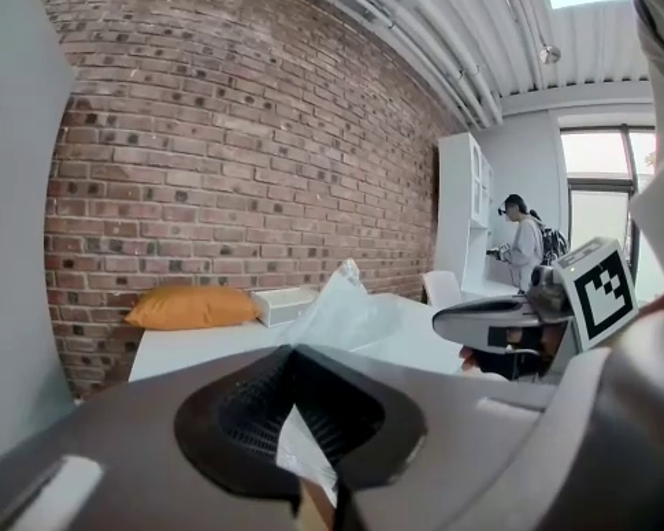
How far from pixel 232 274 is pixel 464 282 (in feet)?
5.610

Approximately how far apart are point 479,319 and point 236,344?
54.8 centimetres

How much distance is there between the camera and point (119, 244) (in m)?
0.444

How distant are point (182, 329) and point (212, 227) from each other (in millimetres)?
353

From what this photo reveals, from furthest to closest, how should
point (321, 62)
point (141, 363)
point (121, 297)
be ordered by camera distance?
point (321, 62) > point (121, 297) > point (141, 363)

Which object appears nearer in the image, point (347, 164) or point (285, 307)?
point (285, 307)

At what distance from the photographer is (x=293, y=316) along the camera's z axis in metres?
0.712

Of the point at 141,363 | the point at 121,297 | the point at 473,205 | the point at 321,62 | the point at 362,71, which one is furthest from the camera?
the point at 473,205

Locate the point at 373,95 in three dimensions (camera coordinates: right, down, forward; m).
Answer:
(0.292, -1.039, 1.049)

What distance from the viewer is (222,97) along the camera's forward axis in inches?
21.68

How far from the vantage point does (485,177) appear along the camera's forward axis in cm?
182.2

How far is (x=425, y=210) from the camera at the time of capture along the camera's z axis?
5.186ft

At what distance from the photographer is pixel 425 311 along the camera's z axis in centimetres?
101.1

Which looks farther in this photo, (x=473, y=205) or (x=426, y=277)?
(x=473, y=205)

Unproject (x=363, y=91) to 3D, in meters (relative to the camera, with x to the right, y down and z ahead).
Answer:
(0.223, -1.019, 0.994)

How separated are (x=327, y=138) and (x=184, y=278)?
86.9 cm

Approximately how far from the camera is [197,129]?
52.7 cm

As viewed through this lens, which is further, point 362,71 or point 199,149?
point 362,71

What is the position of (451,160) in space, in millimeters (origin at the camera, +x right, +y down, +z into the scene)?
(991, -820, 1484)

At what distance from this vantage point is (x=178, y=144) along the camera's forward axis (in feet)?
1.639

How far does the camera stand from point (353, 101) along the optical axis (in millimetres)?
955

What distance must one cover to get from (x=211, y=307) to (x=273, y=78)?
0.935 meters

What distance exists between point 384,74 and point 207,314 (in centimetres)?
173.1
